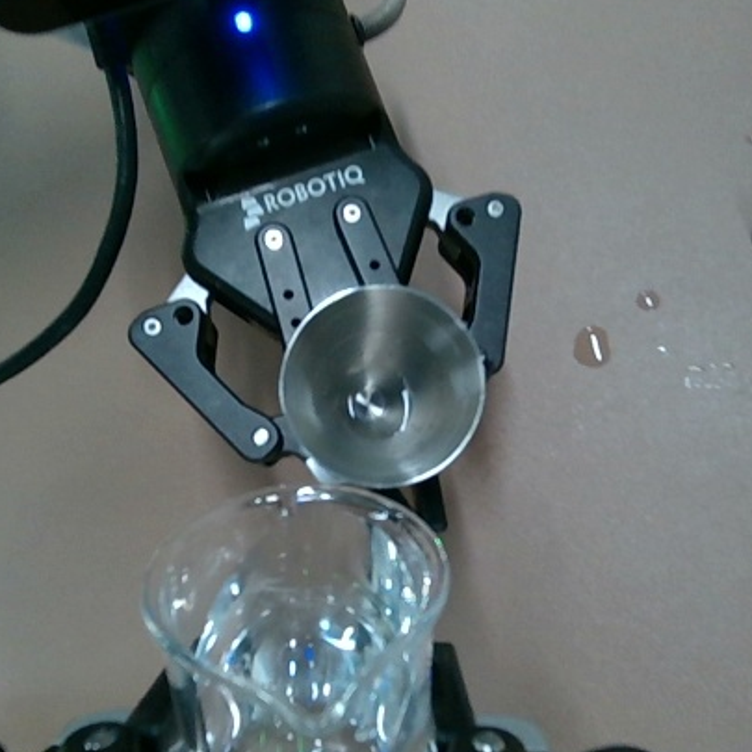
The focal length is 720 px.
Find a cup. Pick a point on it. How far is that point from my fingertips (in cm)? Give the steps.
Where the fingertips would meet: pixel (321, 680), depth ≈ 16.4 cm
Cup: pixel (296, 602), depth ≈ 13.6 cm
Forward = object depth - fingertip depth = 13.6 - 16.4 = -2.8 cm
Right of the fingertips ≈ -0.3 cm
Down from the fingertips ≈ -2.5 cm
Distance = √(forward² + right² + down²) = √((-2.8)² + (-0.3)² + (-2.5)²) = 3.8 cm
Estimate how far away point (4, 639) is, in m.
0.342
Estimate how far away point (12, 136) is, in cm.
40.6
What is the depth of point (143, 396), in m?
0.349
